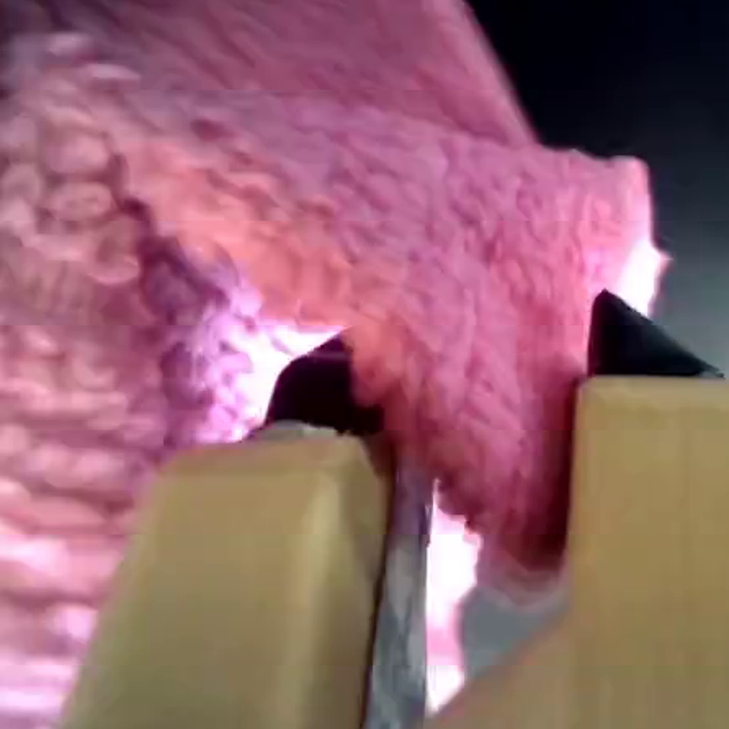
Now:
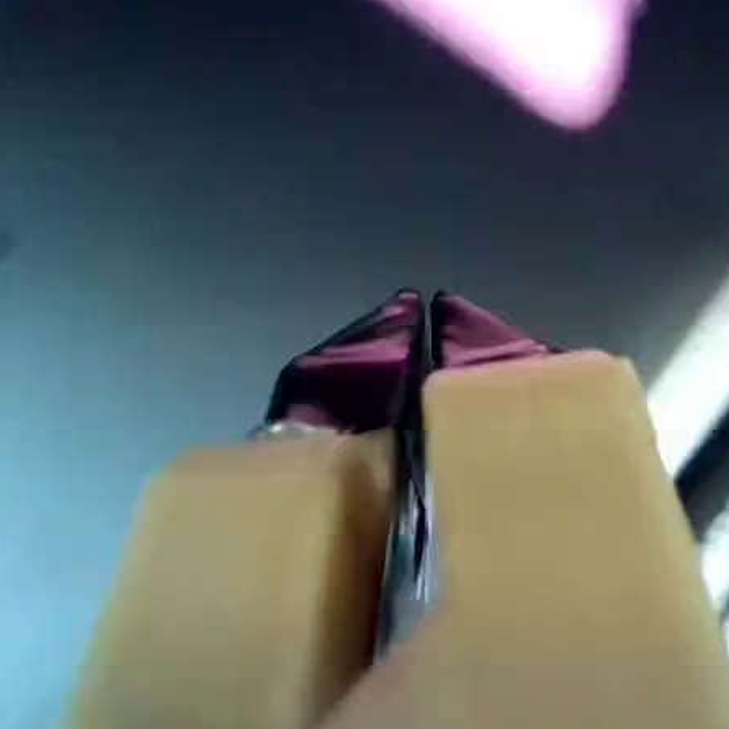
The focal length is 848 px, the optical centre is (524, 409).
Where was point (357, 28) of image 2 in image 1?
out of view
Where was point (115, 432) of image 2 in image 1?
out of view
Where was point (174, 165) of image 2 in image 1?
out of view
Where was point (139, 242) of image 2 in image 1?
out of view
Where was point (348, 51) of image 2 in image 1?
out of view
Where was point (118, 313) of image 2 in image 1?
out of view
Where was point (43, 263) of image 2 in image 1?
out of view
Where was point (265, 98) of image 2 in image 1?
out of view
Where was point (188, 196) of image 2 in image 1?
out of view
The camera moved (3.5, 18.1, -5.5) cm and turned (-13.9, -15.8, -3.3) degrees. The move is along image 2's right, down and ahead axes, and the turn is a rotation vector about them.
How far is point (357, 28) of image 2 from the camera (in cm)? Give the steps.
Match in image 1: out of view, so can't triangulate
Estimated depth ~ 30.1 cm
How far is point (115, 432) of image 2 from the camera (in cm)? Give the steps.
Match in image 1: out of view, so can't triangulate
Estimated depth ~ 32.1 cm
